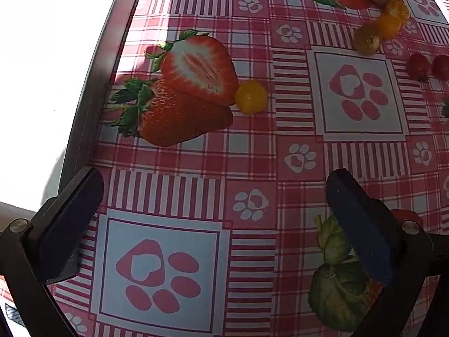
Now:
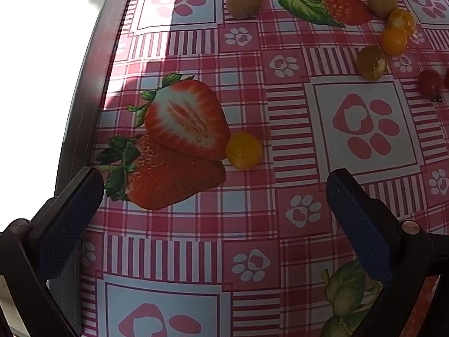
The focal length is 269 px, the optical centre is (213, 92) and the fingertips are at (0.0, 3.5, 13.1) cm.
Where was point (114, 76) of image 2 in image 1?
[134, 27]
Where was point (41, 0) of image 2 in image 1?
out of view
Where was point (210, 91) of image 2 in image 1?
[222, 47]
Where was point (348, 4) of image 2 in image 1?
out of view
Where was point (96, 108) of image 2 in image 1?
[115, 54]
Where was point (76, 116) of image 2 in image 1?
[98, 59]
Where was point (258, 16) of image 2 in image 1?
out of view
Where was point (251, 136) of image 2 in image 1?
[257, 87]
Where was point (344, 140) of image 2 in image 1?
[338, 101]
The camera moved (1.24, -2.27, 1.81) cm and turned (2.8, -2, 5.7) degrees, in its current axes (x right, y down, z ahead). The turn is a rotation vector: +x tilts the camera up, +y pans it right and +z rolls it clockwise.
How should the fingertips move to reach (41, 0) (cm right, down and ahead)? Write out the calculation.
Same point in image 1: out of view, so can't triangulate
Depth ≈ 23.1 cm
Right of the camera ≈ -18.3 cm
Down from the camera ≈ -9.8 cm
Offset = (right, down, depth) - fingertips = (-18.3, -9.8, 23.1) - (0.0, 3.5, 13.1) = (-18.3, -13.3, 10.0) cm
If I closed now, would that point be between the fingertips? no
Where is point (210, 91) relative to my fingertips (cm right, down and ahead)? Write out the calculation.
Same point in image 1: (222, 47)
Lens distortion: small
Without the rotation = (222, 47) rotated by (-2.8, 2, -5.7) degrees = (227, 59)
Disparity in y = 59 - 91 = -32 px
Pixels from centre = 59 - 92 = -33 px
Depth = (focal length · move down - pixels from centre · move ahead) / disparity = (269 · (-2.27) - (-33) · 1.81) / (-32) = (-610.63 - (-59.73)) / (-32) = -550.9 / (-32) = 17.2 cm
Right of the camera = (x - centre x) · depth / focal length = (210 - 213) · 17.2 / 269 = -0.2 cm
Down from the camera = (y - centre y) · depth / focal length = (91 - 92) · 17.2 / 269 = -0.1 cm
Offset = (right, down, depth) - fingertips = (-0.2, -0.1, 17.2) - (0.0, 3.5, 13.1) = (-0.2, -3.6, 4.1) cm
If I closed now, would that point be between the fingertips? no
